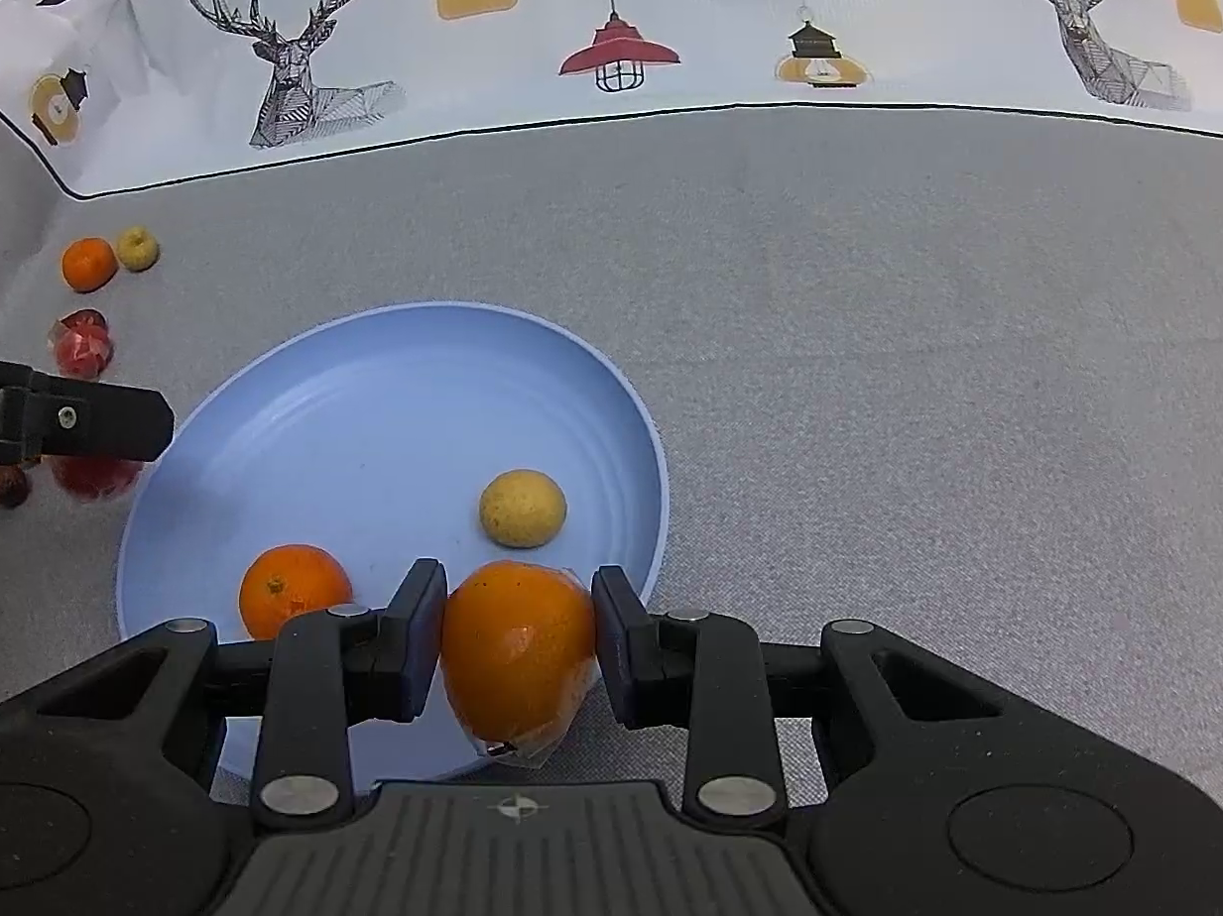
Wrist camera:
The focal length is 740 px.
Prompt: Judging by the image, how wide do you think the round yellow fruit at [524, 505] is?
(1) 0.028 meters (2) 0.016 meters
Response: 1

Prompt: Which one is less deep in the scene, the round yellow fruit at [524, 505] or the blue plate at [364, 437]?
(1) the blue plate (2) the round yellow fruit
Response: 2

